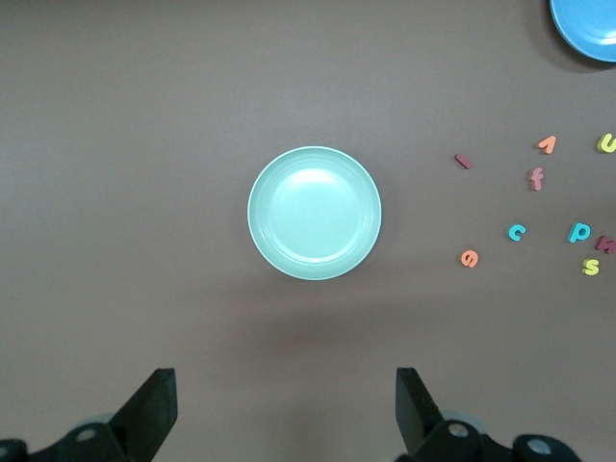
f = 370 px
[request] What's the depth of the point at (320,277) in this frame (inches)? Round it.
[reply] Roughly 22in.
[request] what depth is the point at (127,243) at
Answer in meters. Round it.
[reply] Approximately 0.59m.
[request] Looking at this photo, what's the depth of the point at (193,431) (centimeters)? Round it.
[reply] The point at (193,431) sits about 63cm away.
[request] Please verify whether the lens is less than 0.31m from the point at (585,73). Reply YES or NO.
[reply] NO.
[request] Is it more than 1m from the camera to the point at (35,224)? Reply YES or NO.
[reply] NO.
